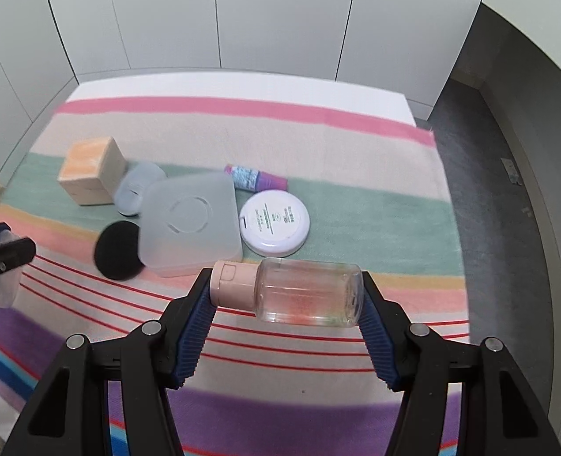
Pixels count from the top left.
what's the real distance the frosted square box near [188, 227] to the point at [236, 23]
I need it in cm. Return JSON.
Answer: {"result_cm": 93.0}
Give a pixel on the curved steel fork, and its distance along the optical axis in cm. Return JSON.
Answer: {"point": null, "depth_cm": null}
